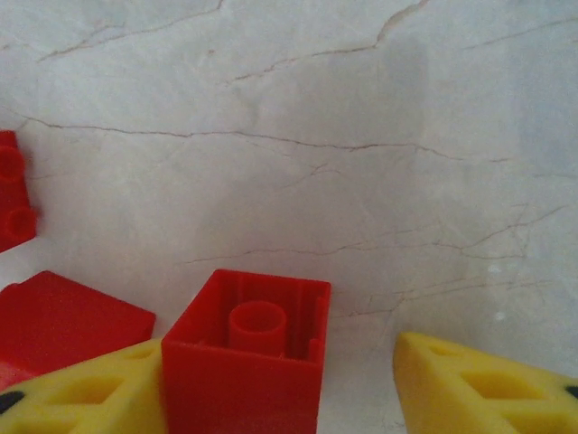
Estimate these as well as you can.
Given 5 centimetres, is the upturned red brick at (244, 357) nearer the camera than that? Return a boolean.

False

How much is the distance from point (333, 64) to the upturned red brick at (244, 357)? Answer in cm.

The actual distance between point (333, 64) and the upturned red brick at (244, 357) is close to 6.3 centimetres.

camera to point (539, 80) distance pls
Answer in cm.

Looking through the camera, point (539, 80) is about 7.0 centimetres away.

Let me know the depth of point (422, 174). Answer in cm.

Point (422, 174) sits 7.9 centimetres from the camera.

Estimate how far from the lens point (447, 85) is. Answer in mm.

Relative to the camera, point (447, 85) sits at a depth of 73 millimetres.

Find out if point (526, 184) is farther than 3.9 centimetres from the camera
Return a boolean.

True

